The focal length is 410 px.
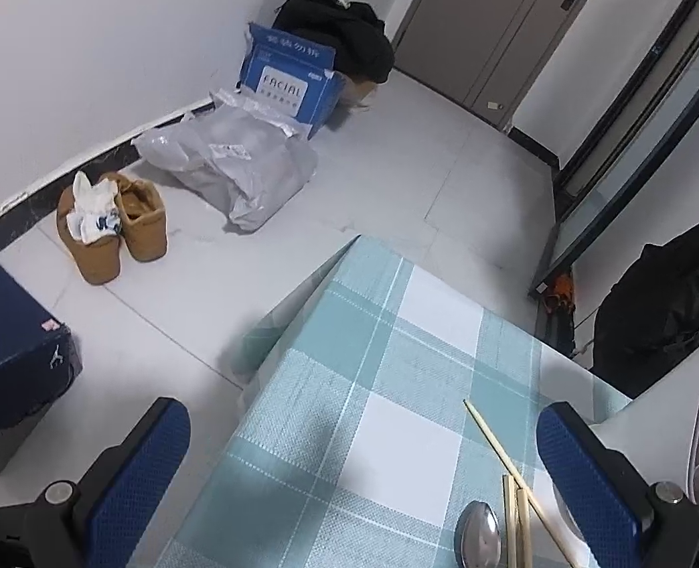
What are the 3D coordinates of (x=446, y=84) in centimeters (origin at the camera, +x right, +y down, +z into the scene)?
(58.3, -121.0, 225.7)

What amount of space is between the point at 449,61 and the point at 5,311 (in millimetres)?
2449

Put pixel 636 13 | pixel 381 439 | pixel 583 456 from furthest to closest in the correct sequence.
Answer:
pixel 636 13 > pixel 381 439 > pixel 583 456

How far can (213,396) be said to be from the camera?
2.124ft

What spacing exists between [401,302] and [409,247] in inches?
31.84

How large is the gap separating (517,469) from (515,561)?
0.071 metres

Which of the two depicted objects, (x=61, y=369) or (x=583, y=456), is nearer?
(x=583, y=456)

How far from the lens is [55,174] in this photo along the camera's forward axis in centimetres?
68.7

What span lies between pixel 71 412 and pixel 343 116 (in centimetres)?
137.1

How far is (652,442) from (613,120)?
213.6 centimetres

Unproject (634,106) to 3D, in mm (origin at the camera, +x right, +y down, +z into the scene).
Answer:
(1349, -854, 1495)

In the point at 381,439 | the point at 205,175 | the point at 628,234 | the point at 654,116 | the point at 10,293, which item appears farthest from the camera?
the point at 654,116

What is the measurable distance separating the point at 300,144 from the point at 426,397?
0.917m

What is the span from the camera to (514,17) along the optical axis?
1.840 m

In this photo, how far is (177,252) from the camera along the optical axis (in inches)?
31.66

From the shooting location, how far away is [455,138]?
6.046ft

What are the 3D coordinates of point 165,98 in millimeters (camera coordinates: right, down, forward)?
(-466, -469, 899)

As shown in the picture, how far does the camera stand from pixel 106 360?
603mm

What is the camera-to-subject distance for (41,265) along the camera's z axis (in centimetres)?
64.7

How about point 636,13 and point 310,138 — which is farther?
point 636,13

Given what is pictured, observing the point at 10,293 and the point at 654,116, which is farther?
the point at 654,116

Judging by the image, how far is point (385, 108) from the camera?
1743mm

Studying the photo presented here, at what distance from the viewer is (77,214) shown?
62.3cm
